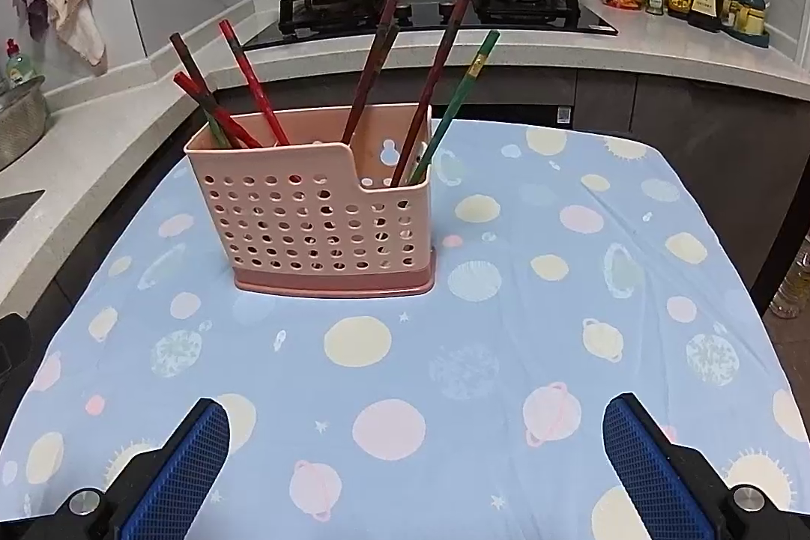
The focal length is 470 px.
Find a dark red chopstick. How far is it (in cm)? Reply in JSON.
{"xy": [225, 25], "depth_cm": 31.7}
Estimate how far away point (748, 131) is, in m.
0.76
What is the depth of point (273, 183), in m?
0.32
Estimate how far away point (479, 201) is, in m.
0.48
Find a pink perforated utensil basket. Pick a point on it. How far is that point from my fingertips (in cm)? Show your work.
Where the fingertips would meet: pixel (421, 402), depth ≈ 12.9 cm
Pink perforated utensil basket: pixel (308, 219), depth ≈ 34.0 cm
Forward = object depth − fingertip depth = 34.0 − 12.9 = 21.1 cm
Right of the fingertips ≈ -8.3 cm
Down from the fingertips ≈ -7.8 cm
Total distance = √(forward² + right² + down²) = √(21.1² + (-8.3)² + (-7.8)²) = 24.0 cm
